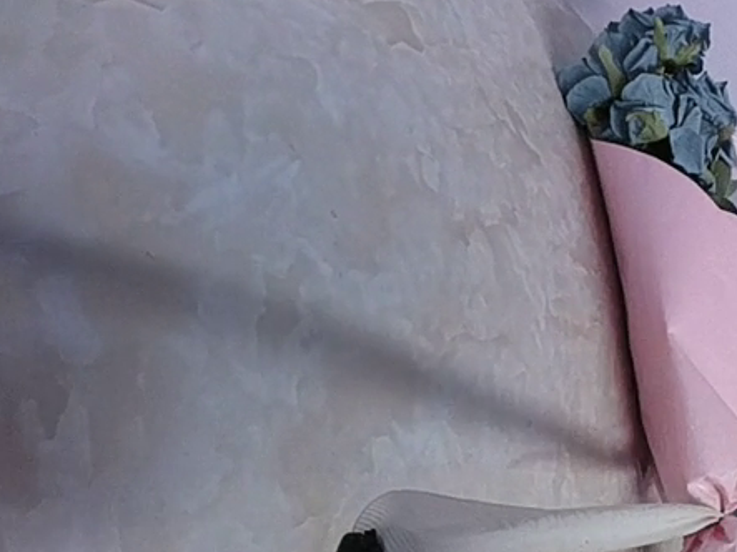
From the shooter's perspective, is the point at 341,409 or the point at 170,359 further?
the point at 341,409

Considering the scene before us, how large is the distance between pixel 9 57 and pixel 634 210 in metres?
0.391

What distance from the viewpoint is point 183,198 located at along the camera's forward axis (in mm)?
173

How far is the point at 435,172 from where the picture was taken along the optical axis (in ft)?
0.895

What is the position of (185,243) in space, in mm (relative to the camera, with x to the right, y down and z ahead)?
(-55, -10, 171)

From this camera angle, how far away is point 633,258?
39.5 centimetres

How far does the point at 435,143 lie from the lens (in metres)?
0.278

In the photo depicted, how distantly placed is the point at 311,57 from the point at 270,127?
4.4 centimetres

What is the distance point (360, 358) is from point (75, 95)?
0.133m

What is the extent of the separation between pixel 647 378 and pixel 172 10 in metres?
0.375

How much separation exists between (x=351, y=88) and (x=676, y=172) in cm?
27.8

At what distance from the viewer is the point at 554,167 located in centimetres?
38.2

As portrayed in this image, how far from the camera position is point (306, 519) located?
0.182 metres

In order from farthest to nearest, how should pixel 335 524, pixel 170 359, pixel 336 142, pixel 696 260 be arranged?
pixel 696 260 > pixel 336 142 > pixel 335 524 > pixel 170 359

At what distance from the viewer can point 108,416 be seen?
143 mm

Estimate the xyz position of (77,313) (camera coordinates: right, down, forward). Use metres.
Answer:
(-0.077, 0.010, 0.142)

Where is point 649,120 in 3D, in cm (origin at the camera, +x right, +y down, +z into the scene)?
(20.0, -11.0, 37.5)

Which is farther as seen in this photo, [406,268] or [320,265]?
[406,268]

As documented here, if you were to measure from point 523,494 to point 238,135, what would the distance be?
0.219 meters

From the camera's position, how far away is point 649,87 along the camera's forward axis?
0.374 meters

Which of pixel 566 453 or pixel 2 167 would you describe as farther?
pixel 566 453

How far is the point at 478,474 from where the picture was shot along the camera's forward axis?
0.834 feet

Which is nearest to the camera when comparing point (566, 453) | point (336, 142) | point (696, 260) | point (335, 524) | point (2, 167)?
point (2, 167)
